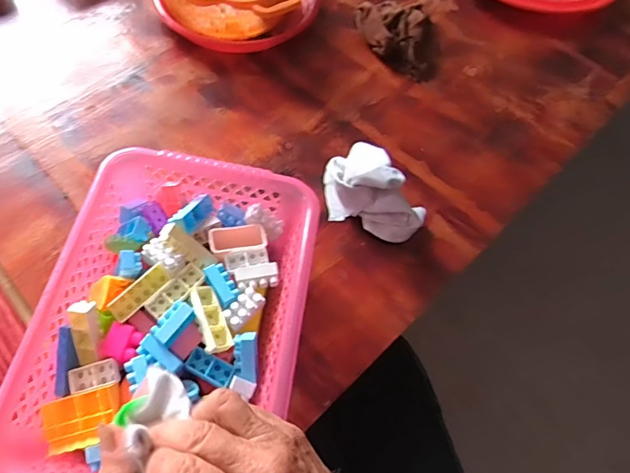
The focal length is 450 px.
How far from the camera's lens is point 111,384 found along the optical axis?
1.170 ft

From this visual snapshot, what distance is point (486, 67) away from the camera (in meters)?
0.69

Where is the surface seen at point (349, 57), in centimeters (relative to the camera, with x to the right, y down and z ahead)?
(4.2, -25.3, 66.1)

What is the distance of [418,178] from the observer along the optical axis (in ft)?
1.88

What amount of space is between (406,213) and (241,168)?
0.18 m

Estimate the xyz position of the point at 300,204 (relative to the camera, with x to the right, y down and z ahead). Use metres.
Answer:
(-0.018, -0.031, 0.450)

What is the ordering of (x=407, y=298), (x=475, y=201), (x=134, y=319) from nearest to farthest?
(x=134, y=319), (x=407, y=298), (x=475, y=201)

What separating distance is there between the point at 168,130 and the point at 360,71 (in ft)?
0.92

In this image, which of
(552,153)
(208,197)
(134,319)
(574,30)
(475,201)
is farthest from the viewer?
(574,30)

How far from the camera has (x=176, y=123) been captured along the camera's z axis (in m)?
0.55

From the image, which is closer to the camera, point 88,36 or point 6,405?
point 6,405

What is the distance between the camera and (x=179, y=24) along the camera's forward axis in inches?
23.80

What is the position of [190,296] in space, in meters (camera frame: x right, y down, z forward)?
(-0.115, 0.055, 0.400)

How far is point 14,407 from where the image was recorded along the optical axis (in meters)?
0.31

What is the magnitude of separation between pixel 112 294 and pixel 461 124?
478 mm

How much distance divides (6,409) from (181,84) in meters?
0.42

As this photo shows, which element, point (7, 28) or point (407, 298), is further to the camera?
point (7, 28)

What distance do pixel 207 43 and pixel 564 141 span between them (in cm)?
48.0

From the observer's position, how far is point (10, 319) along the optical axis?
1.319ft

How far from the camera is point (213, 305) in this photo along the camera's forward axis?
1.330 ft

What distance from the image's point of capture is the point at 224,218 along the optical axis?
0.46 metres

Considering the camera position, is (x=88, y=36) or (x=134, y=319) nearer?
(x=134, y=319)

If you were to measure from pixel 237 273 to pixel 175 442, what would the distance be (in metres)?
0.20
